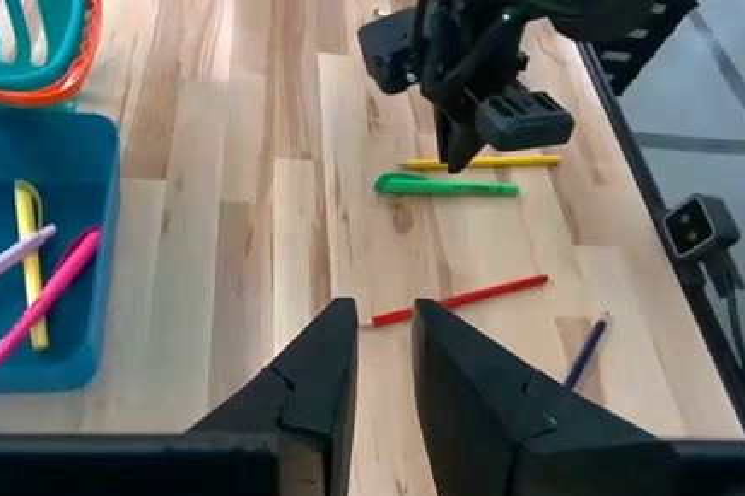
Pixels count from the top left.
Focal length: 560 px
The pink marker at pixel (77, 257) — depth, in millimeters? Answer: 395
What left-right shift would put the TCP in line with the lilac pen, in millimeters? Count left as positive. Answer: 231
How far does the pink marker at pixel (77, 257) sit to either side of the jaws, in millimeters? Use signs: + is left. Answer: 200
